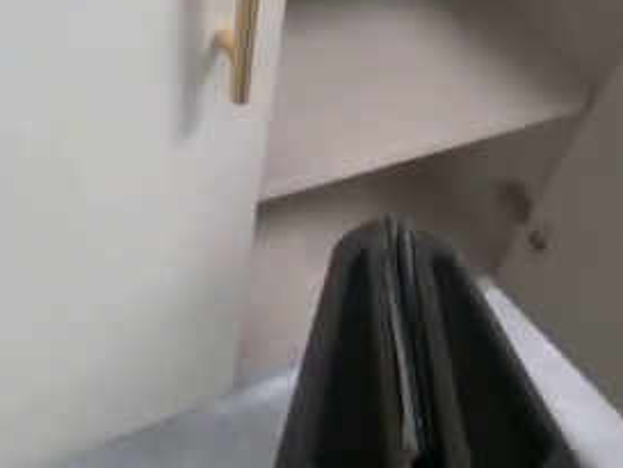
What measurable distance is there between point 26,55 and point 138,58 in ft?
0.19

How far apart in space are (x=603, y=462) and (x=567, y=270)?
26.8 cm

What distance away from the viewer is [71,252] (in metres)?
0.52

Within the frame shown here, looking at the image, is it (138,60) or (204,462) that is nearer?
(138,60)

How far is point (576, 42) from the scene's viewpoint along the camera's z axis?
2.564ft

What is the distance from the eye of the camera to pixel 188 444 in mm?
886

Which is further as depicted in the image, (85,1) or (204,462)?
(204,462)

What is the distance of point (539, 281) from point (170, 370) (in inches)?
19.04

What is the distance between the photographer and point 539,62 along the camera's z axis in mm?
806

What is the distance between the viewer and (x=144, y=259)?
0.56 meters

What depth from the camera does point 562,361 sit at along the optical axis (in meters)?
1.00

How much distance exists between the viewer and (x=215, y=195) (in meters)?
0.55

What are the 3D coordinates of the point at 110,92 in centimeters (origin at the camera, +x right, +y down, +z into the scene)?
(-11.2, -7.9, 42.8)

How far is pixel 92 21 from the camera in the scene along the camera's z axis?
386mm

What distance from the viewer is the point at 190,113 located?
1.544 feet

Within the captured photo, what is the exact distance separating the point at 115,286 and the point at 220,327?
0.501 ft

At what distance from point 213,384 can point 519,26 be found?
20.46 inches

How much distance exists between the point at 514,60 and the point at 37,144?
0.54 m

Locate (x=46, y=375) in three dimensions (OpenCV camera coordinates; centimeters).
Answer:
(-21.8, 11.8, 61.4)

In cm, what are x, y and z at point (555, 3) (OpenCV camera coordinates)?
(25.8, -24.2, 78.7)
